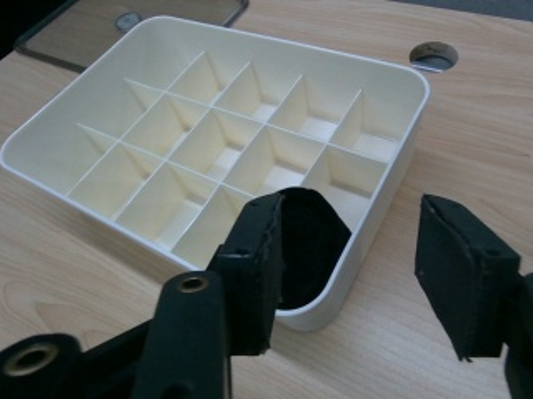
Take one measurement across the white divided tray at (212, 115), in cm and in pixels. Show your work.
Physical size: about 20.5 cm
Opposite edges: (158, 250), (275, 39)
Apparent size = sqrt((275 - 158)^2 + (250 - 39)^2) = 241 px
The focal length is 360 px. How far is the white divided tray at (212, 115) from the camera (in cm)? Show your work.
Distance = focal length * physical size / apparent size = 360 * 20.5 / 241 = 30.6 cm
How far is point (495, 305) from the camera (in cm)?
7.1
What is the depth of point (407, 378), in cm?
23.0
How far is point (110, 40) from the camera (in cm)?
49.0
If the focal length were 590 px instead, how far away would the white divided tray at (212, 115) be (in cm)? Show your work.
Distance = focal length * physical size / apparent size = 590 * 20.5 / 241 = 50.2 cm
